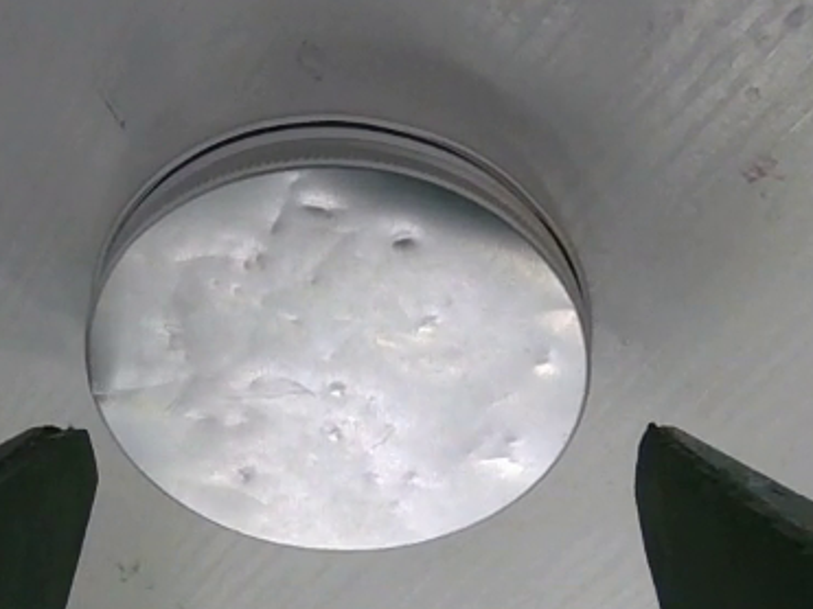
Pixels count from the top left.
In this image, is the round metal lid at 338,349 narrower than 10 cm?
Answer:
Yes.
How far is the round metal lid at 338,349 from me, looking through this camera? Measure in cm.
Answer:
15.5 cm, roughly.
